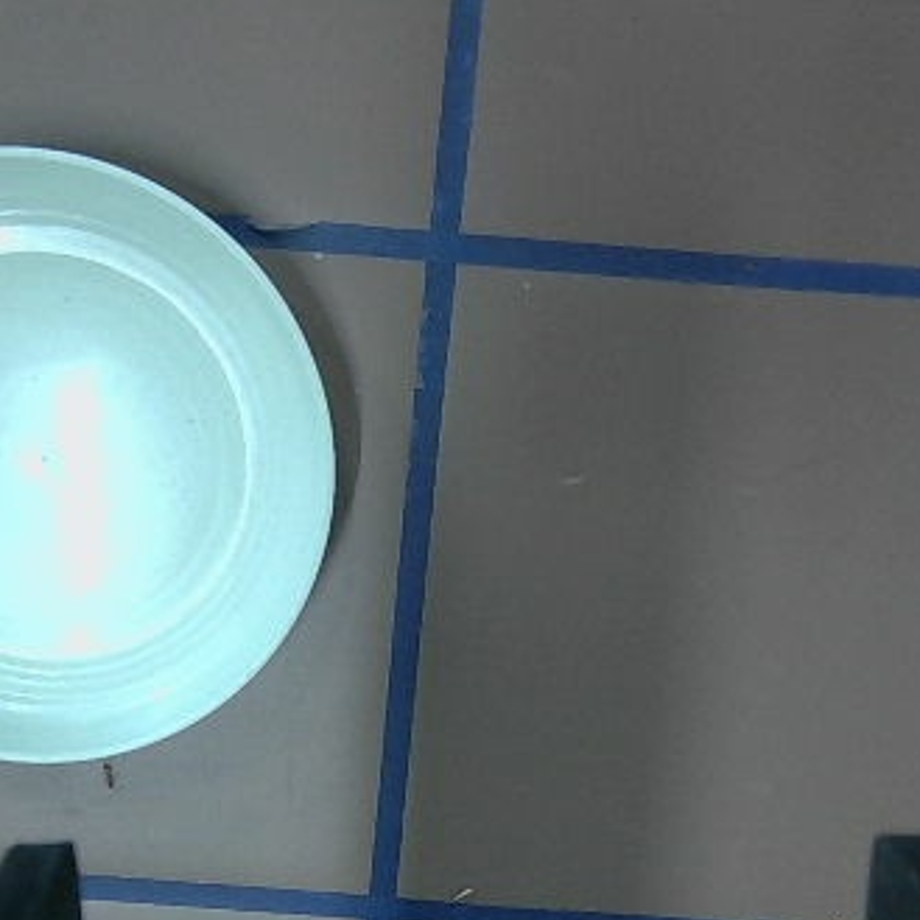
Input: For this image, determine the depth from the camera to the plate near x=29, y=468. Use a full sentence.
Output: From where the picture was taken, the plate near x=29, y=468 is about 17.2 inches away.
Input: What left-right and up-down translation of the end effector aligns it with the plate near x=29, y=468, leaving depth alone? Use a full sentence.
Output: Aiming the tool tip at the plate near x=29, y=468 without moving forward requires 5.3 inches to the left and 0.3 inches up.
